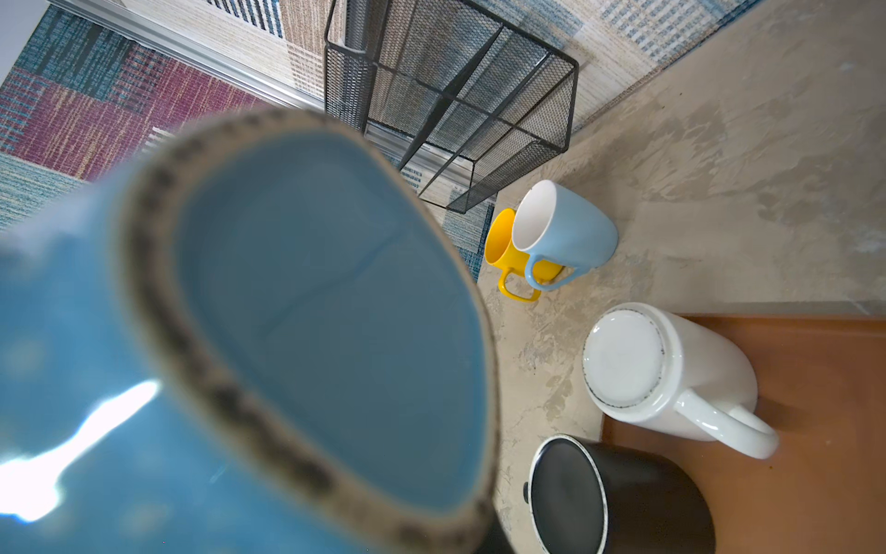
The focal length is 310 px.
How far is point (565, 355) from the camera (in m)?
0.399
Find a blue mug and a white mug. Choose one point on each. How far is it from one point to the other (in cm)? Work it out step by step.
Blue mug: at (564, 231), depth: about 34.2 cm
White mug: at (669, 376), depth: about 19.9 cm
Offset in the image plane: about 10.4 cm
Depth offset = 34.2 - 19.9 = 14.3 cm
Distance = sqrt(offset in the image plane^2 + depth offset^2) = sqrt(10.4^2 + 14.3^2) = 17.7 cm
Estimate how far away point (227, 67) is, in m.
0.638
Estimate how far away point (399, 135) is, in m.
0.707
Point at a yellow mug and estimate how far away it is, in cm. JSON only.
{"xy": [503, 256], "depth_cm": 42.7}
